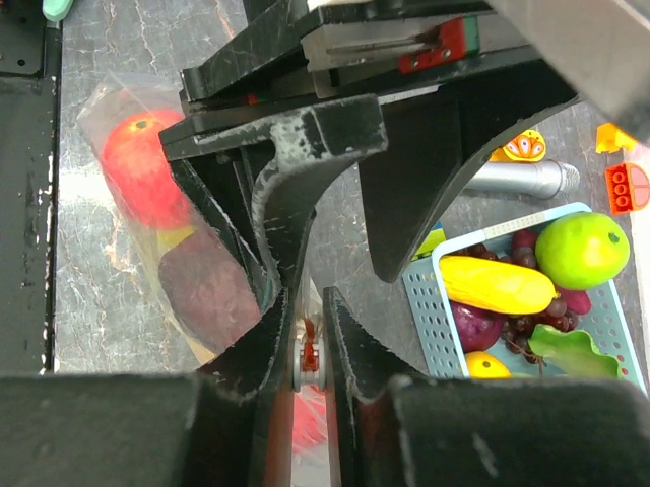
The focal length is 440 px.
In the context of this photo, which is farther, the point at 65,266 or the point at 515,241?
the point at 515,241

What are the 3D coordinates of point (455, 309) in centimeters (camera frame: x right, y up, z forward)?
(13.2, -6.8, 44.9)

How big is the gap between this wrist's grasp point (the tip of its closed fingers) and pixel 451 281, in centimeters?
30.4

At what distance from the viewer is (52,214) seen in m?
0.386

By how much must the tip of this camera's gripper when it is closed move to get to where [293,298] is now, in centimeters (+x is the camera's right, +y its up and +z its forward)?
(-0.4, 0.1, -2.2)

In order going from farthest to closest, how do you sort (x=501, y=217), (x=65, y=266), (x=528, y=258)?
(x=501, y=217), (x=528, y=258), (x=65, y=266)

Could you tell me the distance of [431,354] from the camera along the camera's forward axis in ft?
1.530

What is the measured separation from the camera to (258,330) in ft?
0.334

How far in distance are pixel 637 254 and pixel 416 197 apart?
23.86 inches

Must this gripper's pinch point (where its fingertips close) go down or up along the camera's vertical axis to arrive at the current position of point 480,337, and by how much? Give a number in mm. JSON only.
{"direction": "down", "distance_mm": 78}

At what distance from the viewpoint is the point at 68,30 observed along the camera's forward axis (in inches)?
15.97

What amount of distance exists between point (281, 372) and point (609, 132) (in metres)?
0.668

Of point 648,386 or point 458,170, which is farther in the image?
point 648,386

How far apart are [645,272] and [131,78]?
69.4 centimetres

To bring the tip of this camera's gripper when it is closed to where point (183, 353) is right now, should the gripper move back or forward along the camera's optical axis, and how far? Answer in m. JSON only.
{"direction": "forward", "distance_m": 0.256}

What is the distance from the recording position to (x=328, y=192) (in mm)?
471

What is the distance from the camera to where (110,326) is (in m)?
0.388

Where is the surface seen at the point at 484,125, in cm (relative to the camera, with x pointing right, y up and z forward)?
(4.8, 3.6, 13.3)

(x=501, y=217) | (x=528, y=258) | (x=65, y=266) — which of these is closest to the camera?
(x=65, y=266)

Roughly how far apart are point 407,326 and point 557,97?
39.2 centimetres

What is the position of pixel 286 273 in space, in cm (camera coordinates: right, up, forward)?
(-1.2, -1.0, 14.1)

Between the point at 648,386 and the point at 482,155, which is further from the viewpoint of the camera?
the point at 648,386

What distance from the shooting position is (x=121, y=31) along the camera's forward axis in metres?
0.421

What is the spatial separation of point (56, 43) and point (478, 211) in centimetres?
47.8

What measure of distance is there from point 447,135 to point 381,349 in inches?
3.35

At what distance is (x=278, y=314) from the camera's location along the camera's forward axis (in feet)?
0.369

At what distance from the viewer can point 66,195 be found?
0.389m
